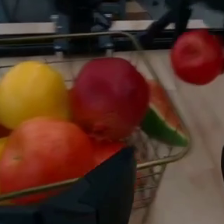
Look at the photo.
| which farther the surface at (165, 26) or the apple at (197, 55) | surface at (165, 26) |
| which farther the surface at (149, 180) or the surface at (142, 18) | surface at (142, 18) |
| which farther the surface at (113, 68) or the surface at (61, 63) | surface at (61, 63) |
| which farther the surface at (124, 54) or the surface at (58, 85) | surface at (124, 54) |
